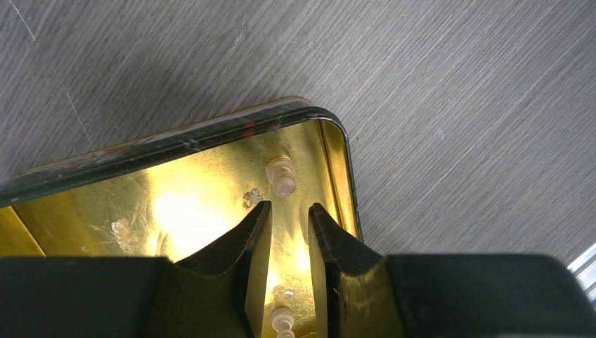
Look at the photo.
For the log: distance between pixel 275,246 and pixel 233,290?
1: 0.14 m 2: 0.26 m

1

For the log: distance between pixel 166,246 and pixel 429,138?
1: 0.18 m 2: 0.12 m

1

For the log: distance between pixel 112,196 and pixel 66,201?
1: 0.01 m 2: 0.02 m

2

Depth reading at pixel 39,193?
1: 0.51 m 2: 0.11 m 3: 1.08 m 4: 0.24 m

2

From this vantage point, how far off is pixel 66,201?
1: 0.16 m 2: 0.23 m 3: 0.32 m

1

